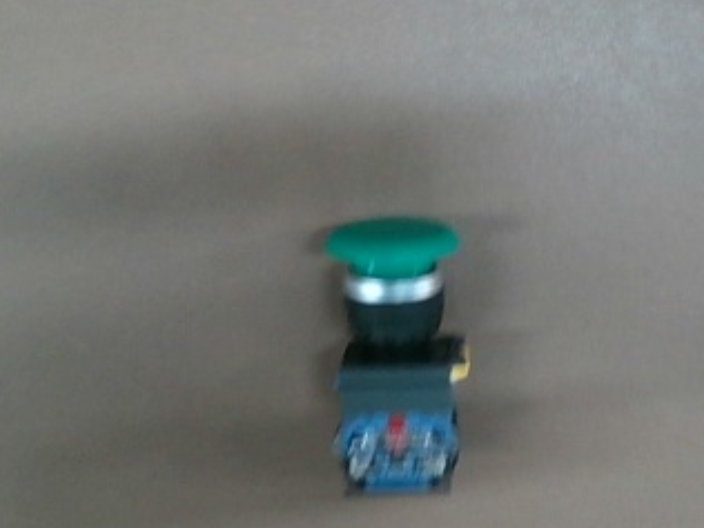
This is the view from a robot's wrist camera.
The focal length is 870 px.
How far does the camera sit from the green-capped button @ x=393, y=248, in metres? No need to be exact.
about 0.25 m

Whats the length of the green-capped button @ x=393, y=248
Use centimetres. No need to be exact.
about 4 cm

